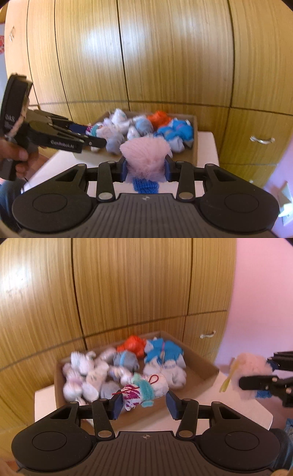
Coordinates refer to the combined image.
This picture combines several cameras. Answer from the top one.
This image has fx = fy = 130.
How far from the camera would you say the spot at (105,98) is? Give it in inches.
~17.2 inches
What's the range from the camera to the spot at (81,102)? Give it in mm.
~490 millimeters
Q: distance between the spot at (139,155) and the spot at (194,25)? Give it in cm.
~32.2 centimeters
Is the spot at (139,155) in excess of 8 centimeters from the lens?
Yes
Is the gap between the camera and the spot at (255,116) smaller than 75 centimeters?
Yes
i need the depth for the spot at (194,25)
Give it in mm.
~255 millimeters
